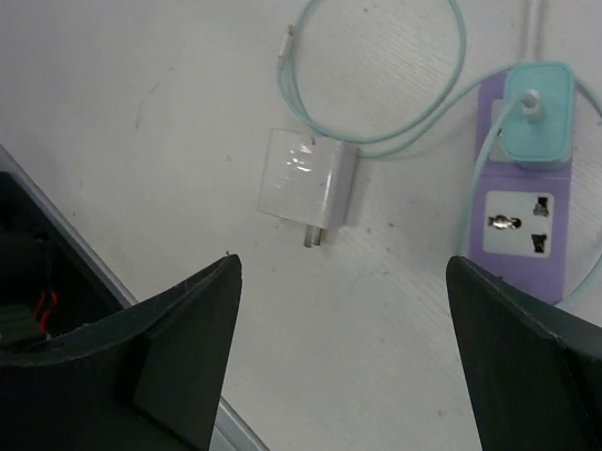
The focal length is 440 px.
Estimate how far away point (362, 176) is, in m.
0.29
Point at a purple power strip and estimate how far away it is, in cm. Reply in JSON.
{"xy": [539, 276], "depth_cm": 22.6}
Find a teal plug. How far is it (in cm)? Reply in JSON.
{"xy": [536, 136], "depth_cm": 19.2}
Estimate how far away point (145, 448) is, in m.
0.08
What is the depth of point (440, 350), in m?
0.27
